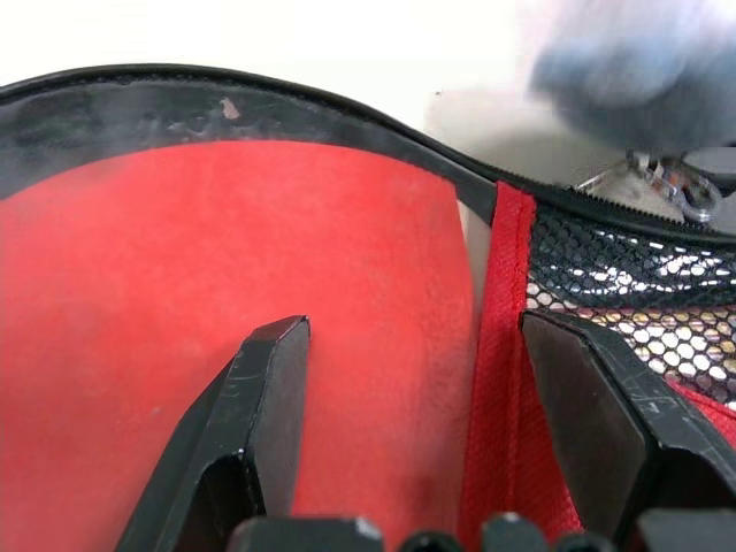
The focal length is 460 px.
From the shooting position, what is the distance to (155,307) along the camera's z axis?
0.356ft

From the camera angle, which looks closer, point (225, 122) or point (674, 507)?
point (674, 507)

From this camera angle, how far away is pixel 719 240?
12.5 cm

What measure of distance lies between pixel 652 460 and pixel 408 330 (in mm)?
61

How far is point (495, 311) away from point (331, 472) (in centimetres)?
5.5

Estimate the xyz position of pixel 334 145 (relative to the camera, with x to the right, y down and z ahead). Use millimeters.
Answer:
(-11, -42, 142)

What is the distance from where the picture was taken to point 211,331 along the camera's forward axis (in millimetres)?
107

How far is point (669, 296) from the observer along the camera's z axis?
11.8cm

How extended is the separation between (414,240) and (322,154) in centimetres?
4.0

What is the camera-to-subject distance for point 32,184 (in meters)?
0.120

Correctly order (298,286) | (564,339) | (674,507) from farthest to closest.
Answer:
(298,286)
(564,339)
(674,507)

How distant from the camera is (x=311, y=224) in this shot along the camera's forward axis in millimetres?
128

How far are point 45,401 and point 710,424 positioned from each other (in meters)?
0.120

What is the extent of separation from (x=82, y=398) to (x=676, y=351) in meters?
0.139

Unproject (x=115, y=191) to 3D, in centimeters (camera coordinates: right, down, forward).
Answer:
(-7.0, -2.4, 12.4)

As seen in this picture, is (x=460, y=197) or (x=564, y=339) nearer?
(x=564, y=339)

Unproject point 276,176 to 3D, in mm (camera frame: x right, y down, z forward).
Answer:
(-27, -30, 134)

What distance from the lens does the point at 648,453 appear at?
0.061m

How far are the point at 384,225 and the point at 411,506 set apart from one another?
0.238 ft

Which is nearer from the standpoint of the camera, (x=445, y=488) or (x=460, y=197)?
(x=445, y=488)

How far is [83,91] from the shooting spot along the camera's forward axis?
134 mm

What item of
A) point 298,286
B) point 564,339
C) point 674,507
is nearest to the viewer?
point 674,507

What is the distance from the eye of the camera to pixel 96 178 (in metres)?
0.125
